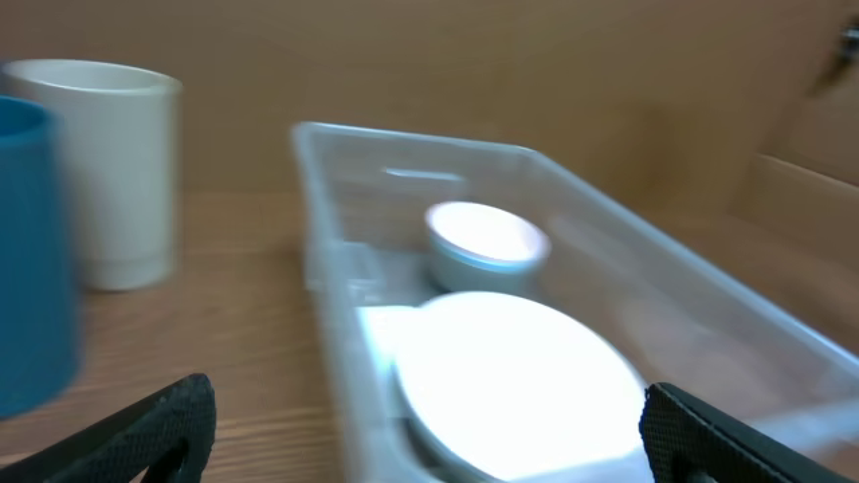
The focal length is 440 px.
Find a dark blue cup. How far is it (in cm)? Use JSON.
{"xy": [40, 348], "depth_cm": 24.7}
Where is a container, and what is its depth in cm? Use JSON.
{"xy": [705, 337], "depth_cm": 31.4}
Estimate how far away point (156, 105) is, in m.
0.310
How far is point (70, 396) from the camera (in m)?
0.271
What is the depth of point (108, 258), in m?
0.341
